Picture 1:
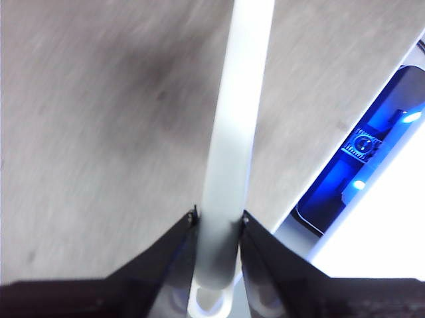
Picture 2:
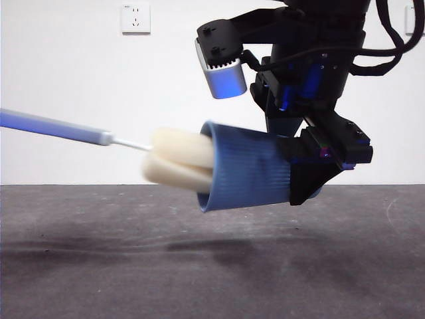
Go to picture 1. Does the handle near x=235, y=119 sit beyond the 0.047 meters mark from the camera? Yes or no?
yes
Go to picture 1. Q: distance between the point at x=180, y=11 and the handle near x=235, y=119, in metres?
about 0.197 meters
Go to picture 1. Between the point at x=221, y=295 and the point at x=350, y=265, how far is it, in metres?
about 0.174 meters
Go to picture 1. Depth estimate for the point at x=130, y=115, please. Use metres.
about 0.283 meters
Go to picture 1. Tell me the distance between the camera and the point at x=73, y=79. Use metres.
about 0.293 meters
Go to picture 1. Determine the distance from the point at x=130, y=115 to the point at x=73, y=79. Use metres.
about 0.069 meters
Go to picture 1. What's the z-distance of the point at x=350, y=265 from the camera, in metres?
about 0.250 meters
